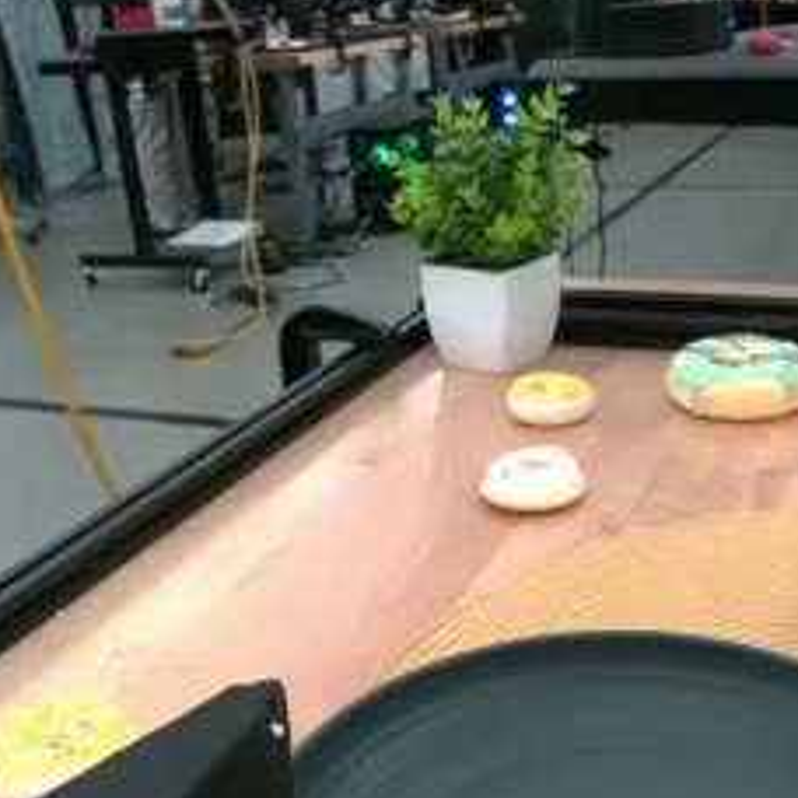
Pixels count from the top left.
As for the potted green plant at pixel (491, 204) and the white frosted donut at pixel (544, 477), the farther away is the potted green plant.
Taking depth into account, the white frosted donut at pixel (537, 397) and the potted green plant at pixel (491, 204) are 0.121 m apart.
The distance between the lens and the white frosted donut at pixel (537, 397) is 0.648 m.
